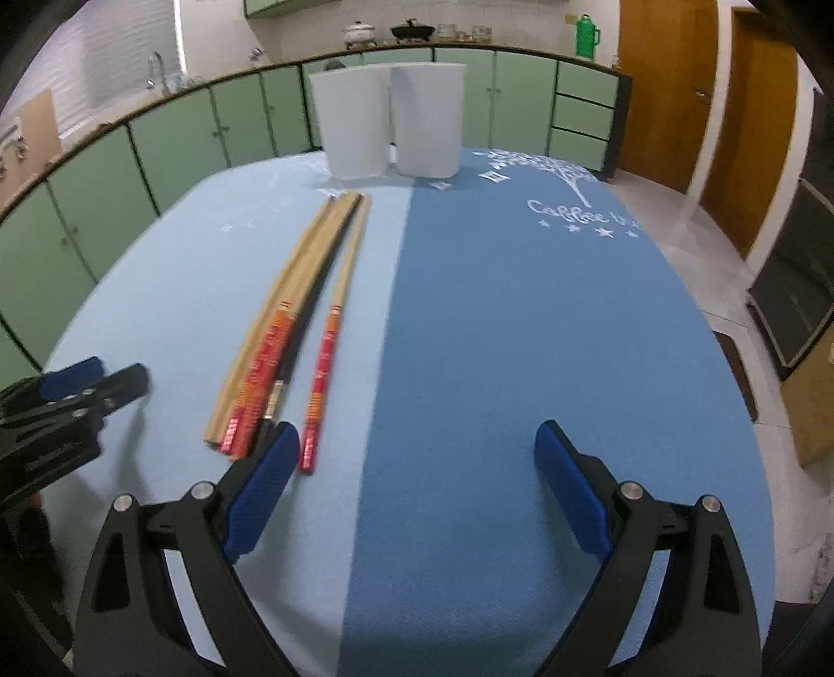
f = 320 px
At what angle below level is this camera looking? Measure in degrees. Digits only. 50
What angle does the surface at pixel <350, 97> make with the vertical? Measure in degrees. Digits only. 5
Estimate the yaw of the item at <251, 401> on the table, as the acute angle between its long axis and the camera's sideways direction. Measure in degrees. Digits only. 85
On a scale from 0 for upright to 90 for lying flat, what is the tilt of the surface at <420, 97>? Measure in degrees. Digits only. 5
